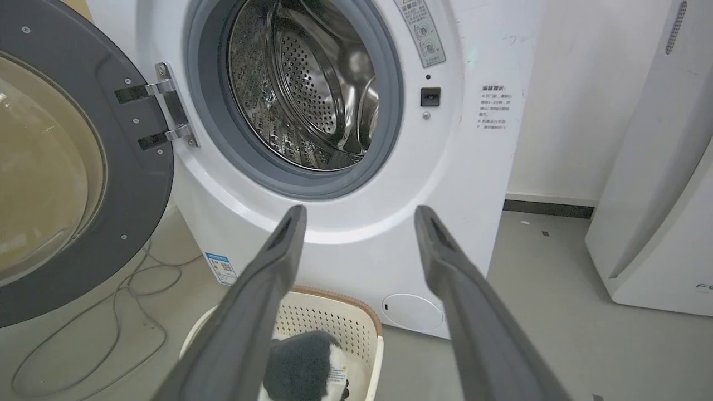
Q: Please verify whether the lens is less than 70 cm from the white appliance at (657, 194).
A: Yes.
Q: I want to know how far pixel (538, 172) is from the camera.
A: 78.4 cm.
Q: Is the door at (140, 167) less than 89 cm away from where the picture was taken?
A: Yes.
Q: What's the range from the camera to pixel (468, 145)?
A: 31.5 cm.
